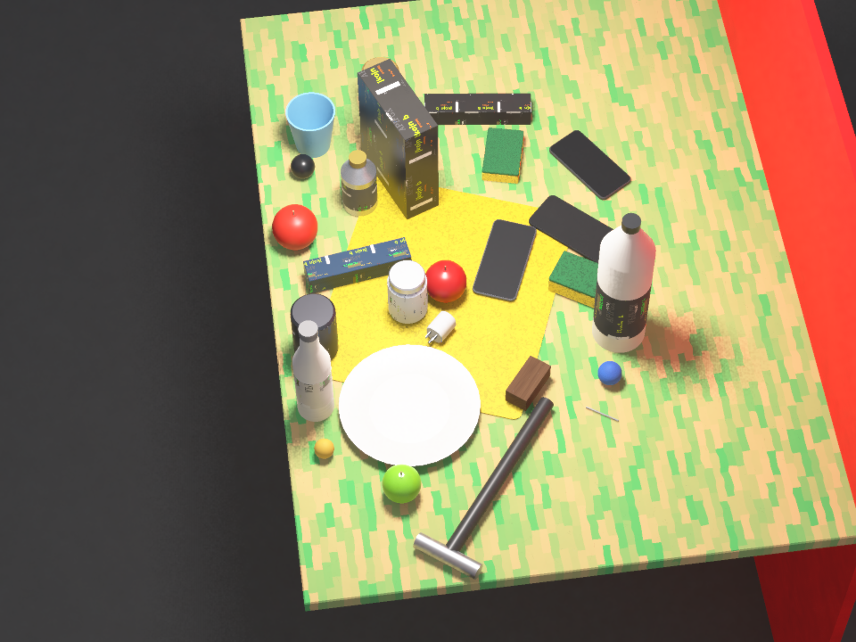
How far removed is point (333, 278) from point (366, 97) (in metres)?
0.309

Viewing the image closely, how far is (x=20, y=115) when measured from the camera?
4.828 m

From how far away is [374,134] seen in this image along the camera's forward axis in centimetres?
364.0

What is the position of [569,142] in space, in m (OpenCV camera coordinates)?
(0.249, -0.315, 3.769)

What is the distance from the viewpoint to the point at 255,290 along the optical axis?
456.1 cm

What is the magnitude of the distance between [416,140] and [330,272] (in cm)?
26.7

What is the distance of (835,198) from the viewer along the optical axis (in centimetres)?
328.0

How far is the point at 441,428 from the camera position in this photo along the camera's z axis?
345.3cm

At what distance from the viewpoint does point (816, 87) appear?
332.1cm

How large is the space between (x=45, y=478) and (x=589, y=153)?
4.396 feet

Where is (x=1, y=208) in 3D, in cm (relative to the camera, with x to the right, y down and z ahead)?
(-93.4, -24.7, 468.6)

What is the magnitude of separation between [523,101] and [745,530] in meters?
0.898

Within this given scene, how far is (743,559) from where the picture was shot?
420.1 centimetres

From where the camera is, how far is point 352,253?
360.2 centimetres

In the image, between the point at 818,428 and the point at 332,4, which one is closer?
the point at 818,428

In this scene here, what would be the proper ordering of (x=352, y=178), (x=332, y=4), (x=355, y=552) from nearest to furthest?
(x=355, y=552) < (x=352, y=178) < (x=332, y=4)

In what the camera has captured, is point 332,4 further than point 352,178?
Yes
